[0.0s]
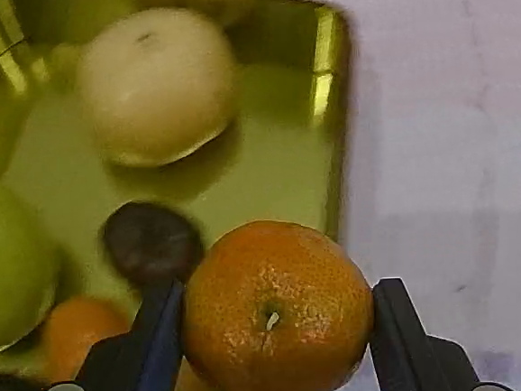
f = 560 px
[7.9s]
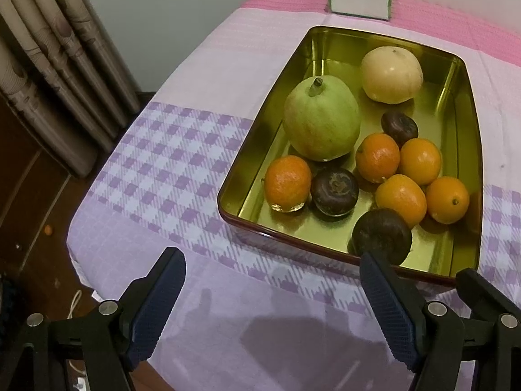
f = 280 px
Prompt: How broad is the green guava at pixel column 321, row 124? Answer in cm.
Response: ~6.2 cm.

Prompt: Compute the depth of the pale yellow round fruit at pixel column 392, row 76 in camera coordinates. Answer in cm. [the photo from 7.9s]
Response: ~23.1 cm.

